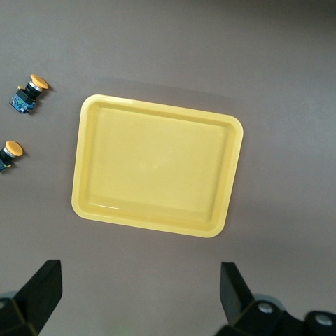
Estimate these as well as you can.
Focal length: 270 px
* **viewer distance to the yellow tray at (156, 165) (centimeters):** 59.4
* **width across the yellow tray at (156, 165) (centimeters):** 33.7
